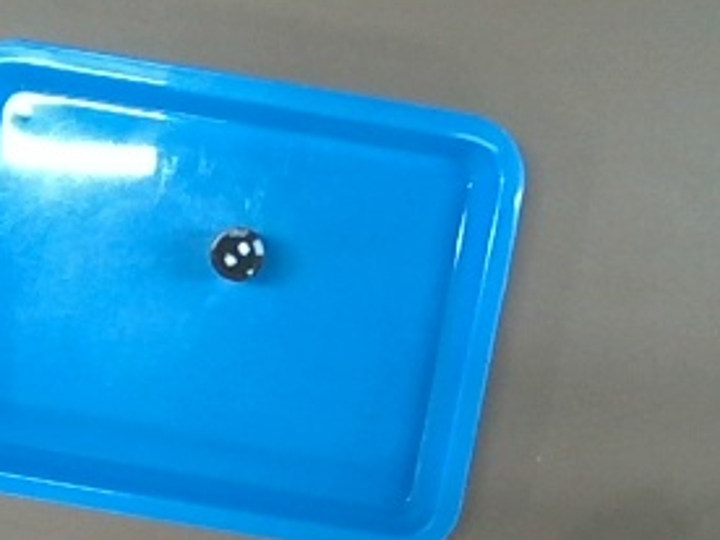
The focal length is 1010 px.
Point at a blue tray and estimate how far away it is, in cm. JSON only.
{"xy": [108, 366], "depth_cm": 62.6}
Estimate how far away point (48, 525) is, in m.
0.640
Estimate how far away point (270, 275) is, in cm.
61.8
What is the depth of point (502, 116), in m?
0.606
